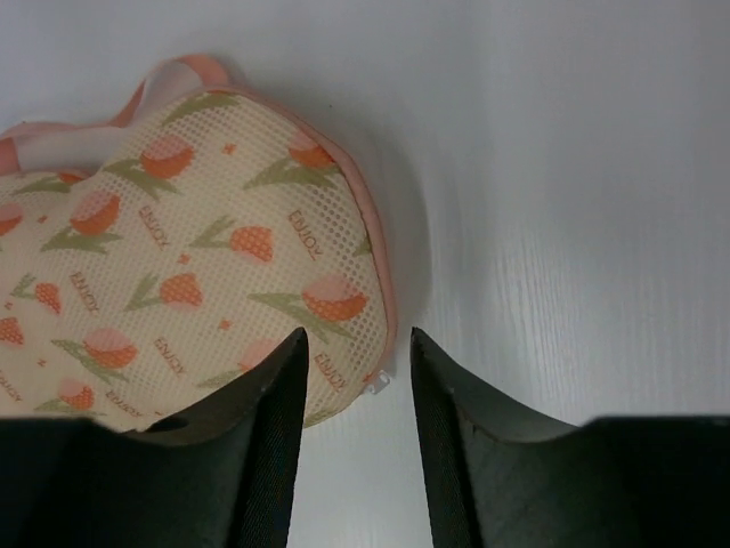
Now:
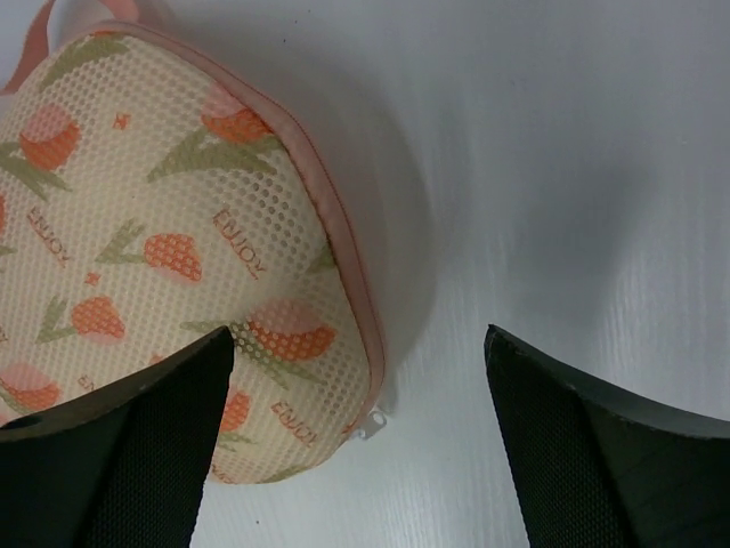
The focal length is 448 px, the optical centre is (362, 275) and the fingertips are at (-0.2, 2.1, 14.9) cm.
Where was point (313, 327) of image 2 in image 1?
[352, 295]
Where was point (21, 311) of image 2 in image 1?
[116, 285]
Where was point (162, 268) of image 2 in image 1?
[242, 252]
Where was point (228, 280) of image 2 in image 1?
[292, 261]
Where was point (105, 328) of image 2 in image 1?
[186, 298]
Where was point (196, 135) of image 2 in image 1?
[283, 160]
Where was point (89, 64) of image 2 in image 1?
[206, 110]
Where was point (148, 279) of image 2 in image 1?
[229, 260]
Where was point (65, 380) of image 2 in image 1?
[143, 342]
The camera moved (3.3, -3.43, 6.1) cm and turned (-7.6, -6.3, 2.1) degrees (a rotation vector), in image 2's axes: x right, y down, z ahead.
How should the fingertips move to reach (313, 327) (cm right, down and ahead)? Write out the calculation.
Same point in image 1: (352, 295)
Lens distortion: small
Without the rotation = (352, 295) rotated by (7.6, 6.3, -2.1) degrees = (401, 235)
Shift in y = 235 - 327 = -92 px
Pixels from centre = 235 - 275 = -40 px
Depth = (focal length * move down - pixels from centre * move ahead) / shift = (448 * (-3.43) - (-40) * 6.1) / (-92) = (-1536.64 - (-244)) / (-92) = -1292.64 / (-92) = 14.1 cm
Right of the camera = (x - centre x) * depth / focal length = (313 - 362) * 14.1 / 448 = -1.5 cm
Down from the camera = (y - centre y) * depth / focal length = (327 - 275) * 14.1 / 448 = 1.6 cm
Offset = (right, down, depth) - fingertips = (-1.5, 1.6, 14.1) - (-0.2, 2.1, 14.9) = (-1.3, -0.5, -0.8) cm
If I closed now, would that point be between the fingertips? yes
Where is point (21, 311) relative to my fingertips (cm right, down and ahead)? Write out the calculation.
Same point in image 1: (116, 285)
Lens distortion: small
Without the rotation = (116, 285) rotated by (7.6, 6.3, -2.1) degrees = (175, 234)
Shift in x = 175 - 21 = 154 px
Pixels from centre = 175 - 362 = -187 px
Depth = (focal length * move right - pixels from centre * move ahead) / shift = (448 * 3.3 - (-187) * 6.1) / 154 = (1478.4 - (-1140.7)) / 154 = 2619.1 / 154 = 17.0 cm
Right of the camera ≈ -13.2 cm
Down from the camera ≈ 1.4 cm
Offset = (right, down, depth) - fingertips = (-13.2, 1.4, 17.0) - (-0.2, 2.1, 14.9) = (-13.0, -0.7, 2.1) cm
If I closed now, would that point be between the fingertips? no
